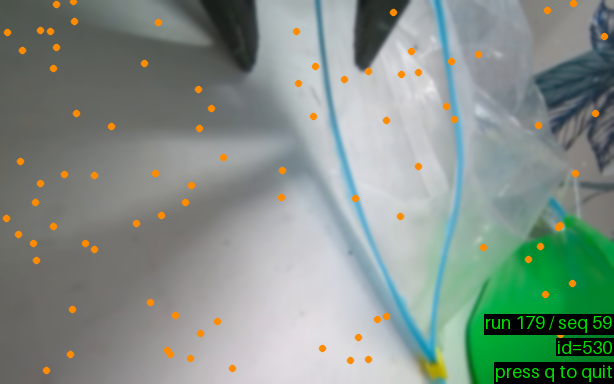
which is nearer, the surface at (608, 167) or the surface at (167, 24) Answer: surface at (167, 24)
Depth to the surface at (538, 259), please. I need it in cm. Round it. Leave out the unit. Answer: 23
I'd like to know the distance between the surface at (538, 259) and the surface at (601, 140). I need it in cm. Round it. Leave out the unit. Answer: 65
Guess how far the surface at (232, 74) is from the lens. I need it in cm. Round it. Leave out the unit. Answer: 9
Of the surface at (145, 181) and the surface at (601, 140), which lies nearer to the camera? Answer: surface at (145, 181)
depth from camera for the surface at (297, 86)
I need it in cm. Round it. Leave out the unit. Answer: 12
